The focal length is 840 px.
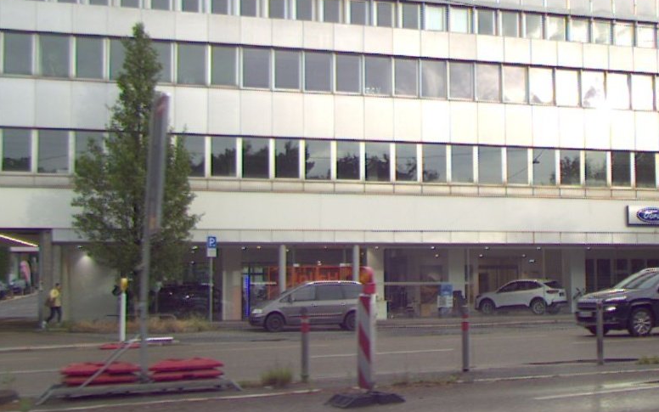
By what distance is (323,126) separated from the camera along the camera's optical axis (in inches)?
1357

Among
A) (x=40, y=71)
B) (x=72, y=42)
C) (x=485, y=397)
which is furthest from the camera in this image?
(x=72, y=42)

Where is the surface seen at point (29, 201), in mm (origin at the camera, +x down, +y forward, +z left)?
(-112, 32343, 10928)

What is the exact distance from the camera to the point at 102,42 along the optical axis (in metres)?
33.5

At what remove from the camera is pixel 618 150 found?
38.6 meters

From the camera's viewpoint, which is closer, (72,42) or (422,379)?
(422,379)

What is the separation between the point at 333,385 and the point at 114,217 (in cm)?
2487

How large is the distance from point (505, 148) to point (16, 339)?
24.1 metres

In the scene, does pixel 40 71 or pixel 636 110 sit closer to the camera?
pixel 40 71

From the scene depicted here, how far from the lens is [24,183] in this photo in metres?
32.4

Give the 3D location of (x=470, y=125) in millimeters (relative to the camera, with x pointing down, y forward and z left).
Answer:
(-3317, 35537, -6051)

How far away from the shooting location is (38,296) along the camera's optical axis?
103 feet

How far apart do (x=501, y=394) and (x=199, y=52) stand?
27243mm

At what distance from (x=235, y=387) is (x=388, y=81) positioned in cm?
2656

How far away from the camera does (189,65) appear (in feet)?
123

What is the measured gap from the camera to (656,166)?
42.3 meters

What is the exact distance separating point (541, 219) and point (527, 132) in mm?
3689

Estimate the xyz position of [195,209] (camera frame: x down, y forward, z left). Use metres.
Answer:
(0.17, 33.31, 5.11)

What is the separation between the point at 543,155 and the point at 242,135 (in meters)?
14.3

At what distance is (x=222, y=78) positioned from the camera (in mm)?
34193

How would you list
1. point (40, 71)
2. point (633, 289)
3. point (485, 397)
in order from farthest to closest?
point (40, 71)
point (633, 289)
point (485, 397)

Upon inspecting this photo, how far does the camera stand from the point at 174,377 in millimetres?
10249

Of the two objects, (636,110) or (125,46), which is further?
(636,110)
